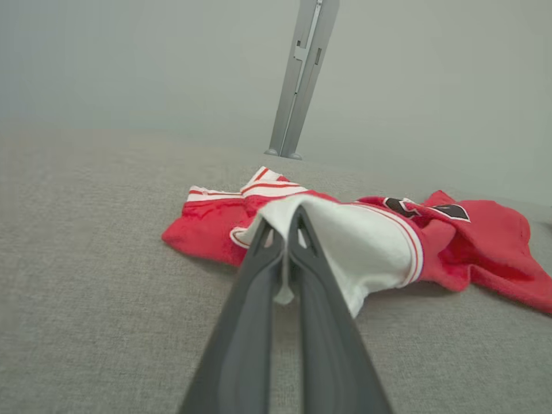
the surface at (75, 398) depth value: 145 mm
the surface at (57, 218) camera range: 232 mm
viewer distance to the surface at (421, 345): 213 mm
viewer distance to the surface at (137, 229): 240 mm
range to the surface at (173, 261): 222 mm
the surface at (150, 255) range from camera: 222 mm
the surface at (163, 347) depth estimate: 174 mm
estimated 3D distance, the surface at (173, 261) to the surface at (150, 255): 19 mm
